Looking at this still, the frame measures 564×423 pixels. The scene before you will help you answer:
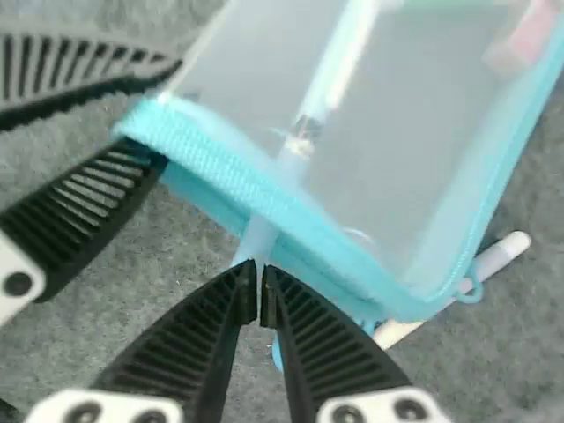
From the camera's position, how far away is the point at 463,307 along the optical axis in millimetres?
229

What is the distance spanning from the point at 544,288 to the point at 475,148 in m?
0.093

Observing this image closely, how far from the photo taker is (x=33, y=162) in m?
0.210

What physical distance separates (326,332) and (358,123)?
0.135m

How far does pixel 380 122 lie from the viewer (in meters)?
0.211

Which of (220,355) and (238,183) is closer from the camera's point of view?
(220,355)

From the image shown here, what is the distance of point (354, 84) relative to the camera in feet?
0.677

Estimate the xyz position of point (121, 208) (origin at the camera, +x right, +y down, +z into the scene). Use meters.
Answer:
(-0.052, -0.001, 0.124)

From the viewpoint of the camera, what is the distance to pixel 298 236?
5.32 inches

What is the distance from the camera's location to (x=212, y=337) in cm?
9.8

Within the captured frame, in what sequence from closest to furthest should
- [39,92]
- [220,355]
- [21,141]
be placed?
1. [220,355]
2. [39,92]
3. [21,141]

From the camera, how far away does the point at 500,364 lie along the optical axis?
23.5 centimetres

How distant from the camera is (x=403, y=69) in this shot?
0.209 m

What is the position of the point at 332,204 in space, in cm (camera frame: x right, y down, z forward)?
(2.3, -0.4, 21.4)

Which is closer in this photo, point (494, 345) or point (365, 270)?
point (365, 270)

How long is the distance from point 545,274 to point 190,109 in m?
0.217

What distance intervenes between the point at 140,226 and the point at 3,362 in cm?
11.4

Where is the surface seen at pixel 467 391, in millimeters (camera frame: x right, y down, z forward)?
(105, 106, 236)

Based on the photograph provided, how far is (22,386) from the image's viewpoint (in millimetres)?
227

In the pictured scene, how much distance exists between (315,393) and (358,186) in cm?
14.4

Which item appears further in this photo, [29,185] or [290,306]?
[29,185]

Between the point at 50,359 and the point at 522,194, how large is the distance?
0.283 meters

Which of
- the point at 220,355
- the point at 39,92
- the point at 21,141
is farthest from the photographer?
the point at 21,141
